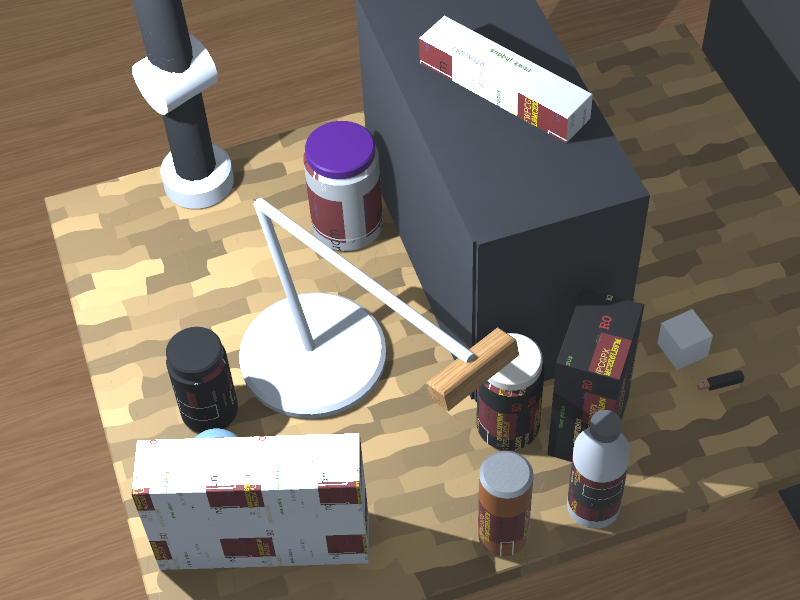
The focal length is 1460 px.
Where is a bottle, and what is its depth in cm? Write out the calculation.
Location: (598, 471)
Edge pixels: (571, 465), (626, 473)
Size in pixels = sqrt((626 - 571)^2 + (473 - 465)^2) = 56 px
True size: about 5.5 cm
Depth = focal length * true size / size in pixels = 1460 * 5.5 / 56 = 143.4 cm
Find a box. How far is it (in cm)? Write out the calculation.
Location: (253, 500)
Edge pixels: (136, 505), (366, 498)
Size in pixels = sqrt((366 - 136)^2 + (505 - 498)^2) = 230 px
True size: about 22.2 cm
Depth = focal length * true size / size in pixels = 1460 * 22.2 / 230 = 140.9 cm
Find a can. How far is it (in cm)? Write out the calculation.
Location: (504, 503)
Edge pixels: (479, 503), (530, 504)
Size in pixels = sqrt((530 - 479)^2 + (504 - 503)^2) = 51 px
True size: about 5.0 cm
Depth = focal length * true size / size in pixels = 1460 * 5.0 / 51 = 143.1 cm
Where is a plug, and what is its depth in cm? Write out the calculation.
Location: (721, 381)
Edge pixels: (697, 387), (743, 375)
Size in pixels = sqrt((743 - 697)^2 + (387 - 375)^2) = 48 px
True size: about 5.4 cm
Depth = focal length * true size / size in pixels = 1460 * 5.4 / 48 = 164.3 cm
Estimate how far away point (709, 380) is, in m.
1.619
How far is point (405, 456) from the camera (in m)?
1.590
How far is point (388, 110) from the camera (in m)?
1.619
